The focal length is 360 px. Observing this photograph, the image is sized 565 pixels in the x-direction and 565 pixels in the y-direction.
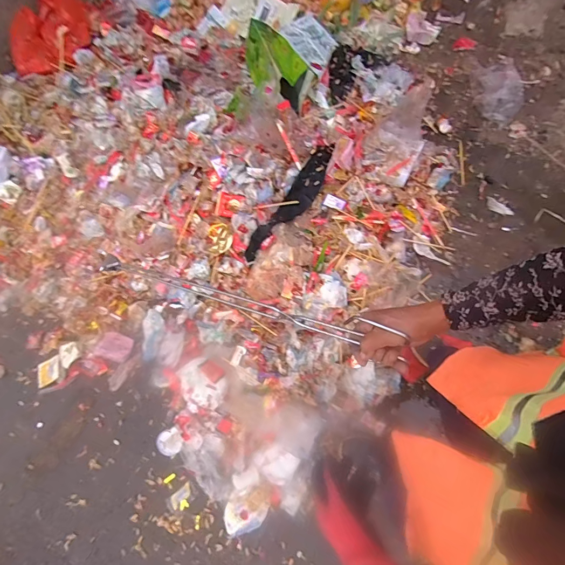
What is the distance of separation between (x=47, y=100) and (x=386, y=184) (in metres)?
1.41

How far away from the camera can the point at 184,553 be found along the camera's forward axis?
1154 mm

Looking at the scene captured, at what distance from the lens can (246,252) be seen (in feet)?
4.25

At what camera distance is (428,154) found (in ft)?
4.91

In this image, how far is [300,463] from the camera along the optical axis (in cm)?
116.1

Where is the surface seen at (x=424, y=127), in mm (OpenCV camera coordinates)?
(652, -714, 1641)

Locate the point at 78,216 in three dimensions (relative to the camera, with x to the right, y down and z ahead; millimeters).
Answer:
(-767, -249, 1341)

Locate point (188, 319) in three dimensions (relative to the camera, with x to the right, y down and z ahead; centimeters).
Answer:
(-34.0, 13.4, 129.4)

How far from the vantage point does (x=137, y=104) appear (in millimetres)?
1314

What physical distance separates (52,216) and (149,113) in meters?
0.54

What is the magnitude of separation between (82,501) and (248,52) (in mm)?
1835

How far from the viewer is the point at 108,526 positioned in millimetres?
1196

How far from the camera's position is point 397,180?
4.753ft

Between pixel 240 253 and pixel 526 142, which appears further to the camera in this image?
pixel 526 142

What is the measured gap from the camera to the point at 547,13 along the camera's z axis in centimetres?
173.8

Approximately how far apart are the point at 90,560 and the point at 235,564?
0.48 meters

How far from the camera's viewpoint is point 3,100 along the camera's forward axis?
1448 mm

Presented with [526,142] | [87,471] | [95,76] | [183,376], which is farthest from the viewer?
[526,142]

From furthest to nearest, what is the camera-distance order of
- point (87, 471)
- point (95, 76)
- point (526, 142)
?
point (526, 142), point (95, 76), point (87, 471)

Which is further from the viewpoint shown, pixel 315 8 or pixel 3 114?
pixel 315 8

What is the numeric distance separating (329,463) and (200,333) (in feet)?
2.40

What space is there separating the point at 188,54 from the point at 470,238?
1.41 metres

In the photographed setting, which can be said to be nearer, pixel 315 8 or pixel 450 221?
pixel 450 221
